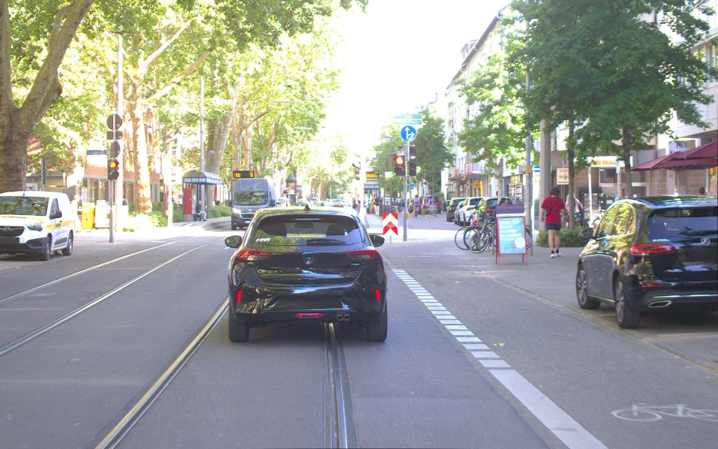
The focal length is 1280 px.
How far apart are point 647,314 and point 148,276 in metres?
12.7

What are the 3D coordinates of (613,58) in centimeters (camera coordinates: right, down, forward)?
(607, -377, 3022)

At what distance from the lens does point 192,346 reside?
43.9 ft

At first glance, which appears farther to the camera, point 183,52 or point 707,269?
point 183,52

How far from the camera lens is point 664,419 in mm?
9191

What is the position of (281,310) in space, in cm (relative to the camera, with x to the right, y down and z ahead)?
(-74, 89, 1262)

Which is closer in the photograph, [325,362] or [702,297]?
[325,362]

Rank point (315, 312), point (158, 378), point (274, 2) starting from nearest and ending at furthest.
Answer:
point (158, 378) → point (315, 312) → point (274, 2)

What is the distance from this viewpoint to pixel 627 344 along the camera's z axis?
46.2 feet

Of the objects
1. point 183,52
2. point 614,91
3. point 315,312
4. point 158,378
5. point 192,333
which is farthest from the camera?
point 183,52

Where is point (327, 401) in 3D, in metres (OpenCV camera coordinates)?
(-0.23, 1.38, 9.81)

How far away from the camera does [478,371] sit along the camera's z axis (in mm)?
11674

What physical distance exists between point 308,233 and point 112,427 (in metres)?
4.75

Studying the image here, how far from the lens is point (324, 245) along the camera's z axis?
1297cm

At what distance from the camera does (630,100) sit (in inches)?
1154

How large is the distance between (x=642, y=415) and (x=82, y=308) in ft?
34.5

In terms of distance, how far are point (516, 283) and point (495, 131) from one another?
123ft

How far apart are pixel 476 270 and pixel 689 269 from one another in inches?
510

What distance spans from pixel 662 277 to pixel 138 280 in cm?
1218

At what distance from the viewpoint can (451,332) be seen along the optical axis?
1503 centimetres

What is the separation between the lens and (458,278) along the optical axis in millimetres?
25148

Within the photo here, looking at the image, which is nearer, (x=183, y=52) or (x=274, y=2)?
(x=274, y=2)

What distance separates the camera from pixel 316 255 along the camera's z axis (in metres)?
12.9
